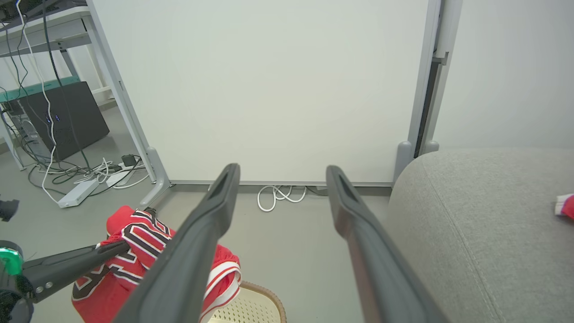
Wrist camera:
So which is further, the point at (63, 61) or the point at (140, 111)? point at (63, 61)
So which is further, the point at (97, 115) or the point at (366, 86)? point at (97, 115)
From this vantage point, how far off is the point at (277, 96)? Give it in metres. 0.70
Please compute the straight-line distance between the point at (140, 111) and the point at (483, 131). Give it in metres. 1.17
